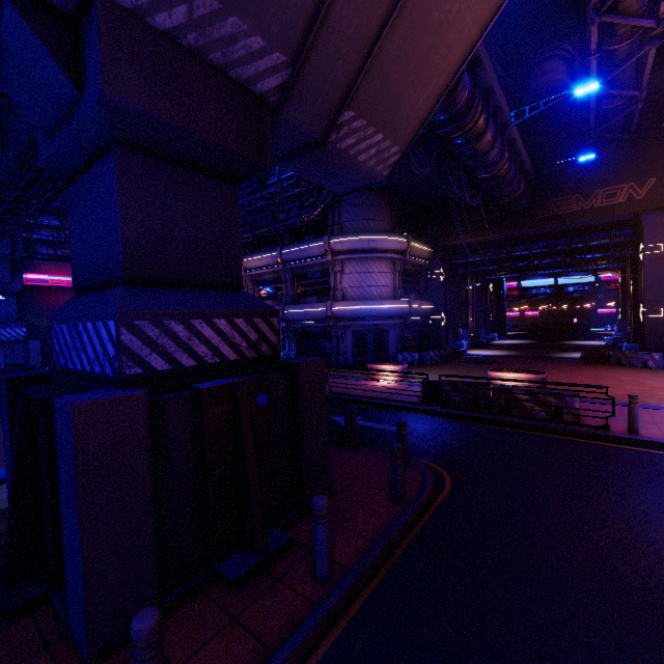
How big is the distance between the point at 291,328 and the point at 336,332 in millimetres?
4663

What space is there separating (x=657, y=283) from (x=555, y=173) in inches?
368

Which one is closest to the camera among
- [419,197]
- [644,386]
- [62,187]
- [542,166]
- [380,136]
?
[380,136]

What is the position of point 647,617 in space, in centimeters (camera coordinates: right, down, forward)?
(370, 335, 389)

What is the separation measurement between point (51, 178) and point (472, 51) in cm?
1559

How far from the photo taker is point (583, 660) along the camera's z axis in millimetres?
3447

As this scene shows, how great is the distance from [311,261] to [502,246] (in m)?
16.8

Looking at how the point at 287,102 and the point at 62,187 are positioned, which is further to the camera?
the point at 62,187

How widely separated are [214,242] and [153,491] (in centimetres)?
379

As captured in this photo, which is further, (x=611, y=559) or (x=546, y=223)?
(x=546, y=223)

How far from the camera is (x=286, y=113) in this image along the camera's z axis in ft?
21.0

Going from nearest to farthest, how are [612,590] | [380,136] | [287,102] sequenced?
[612,590] → [287,102] → [380,136]

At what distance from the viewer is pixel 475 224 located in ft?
84.2

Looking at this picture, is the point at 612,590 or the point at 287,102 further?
the point at 287,102

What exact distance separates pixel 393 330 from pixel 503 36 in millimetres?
18296

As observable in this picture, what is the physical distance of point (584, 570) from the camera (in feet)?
15.2

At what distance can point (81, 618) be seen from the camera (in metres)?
3.42

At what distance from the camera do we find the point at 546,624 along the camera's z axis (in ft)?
12.7

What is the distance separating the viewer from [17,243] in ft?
73.8

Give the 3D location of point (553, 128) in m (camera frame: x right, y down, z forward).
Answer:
(15.16, -13.95, 22.72)

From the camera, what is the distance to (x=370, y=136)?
26.6 feet

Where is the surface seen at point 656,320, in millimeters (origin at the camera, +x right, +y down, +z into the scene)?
(19501, -718, 19969)

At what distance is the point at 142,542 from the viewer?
3793 millimetres
